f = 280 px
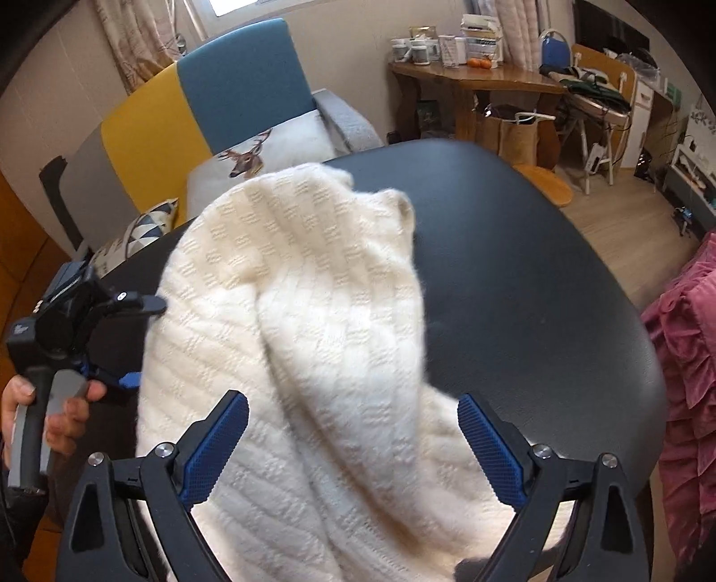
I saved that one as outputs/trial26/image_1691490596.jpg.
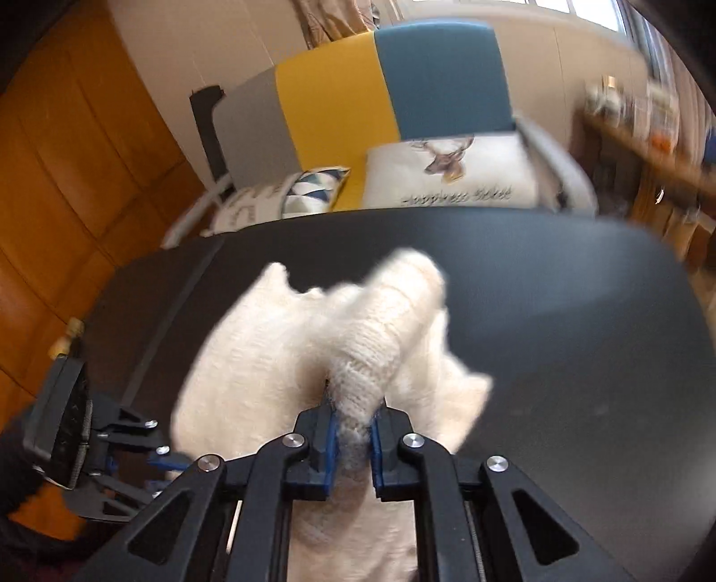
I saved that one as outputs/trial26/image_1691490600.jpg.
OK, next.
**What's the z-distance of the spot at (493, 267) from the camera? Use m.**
About 0.258 m.

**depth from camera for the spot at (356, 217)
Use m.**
That's 0.373 m.

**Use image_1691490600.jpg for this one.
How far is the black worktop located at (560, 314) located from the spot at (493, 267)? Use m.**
Approximately 0.086 m.

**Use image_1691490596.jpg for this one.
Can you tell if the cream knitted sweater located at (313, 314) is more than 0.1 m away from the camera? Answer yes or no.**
yes

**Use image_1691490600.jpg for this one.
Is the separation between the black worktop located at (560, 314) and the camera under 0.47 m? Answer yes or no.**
yes

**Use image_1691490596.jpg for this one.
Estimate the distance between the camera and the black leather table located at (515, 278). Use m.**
It's 0.214 m away.

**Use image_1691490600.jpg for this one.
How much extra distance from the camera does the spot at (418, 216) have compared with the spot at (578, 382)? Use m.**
It's 0.174 m farther away.

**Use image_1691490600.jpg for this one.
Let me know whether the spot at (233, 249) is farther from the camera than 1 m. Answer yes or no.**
no

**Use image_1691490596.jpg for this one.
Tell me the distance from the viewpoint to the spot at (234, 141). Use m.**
Its depth is about 0.728 m.

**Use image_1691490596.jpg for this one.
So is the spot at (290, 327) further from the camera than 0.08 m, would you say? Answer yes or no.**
yes

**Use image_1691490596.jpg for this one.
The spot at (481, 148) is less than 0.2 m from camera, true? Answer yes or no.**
no

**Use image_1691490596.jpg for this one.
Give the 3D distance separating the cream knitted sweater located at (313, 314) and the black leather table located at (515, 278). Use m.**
Straight line: 0.176 m.

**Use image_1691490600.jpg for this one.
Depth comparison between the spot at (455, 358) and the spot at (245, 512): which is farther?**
The spot at (455, 358) sits farther back.

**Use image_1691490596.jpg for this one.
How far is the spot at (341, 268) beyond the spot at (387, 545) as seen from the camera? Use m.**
Just about 0.102 m.

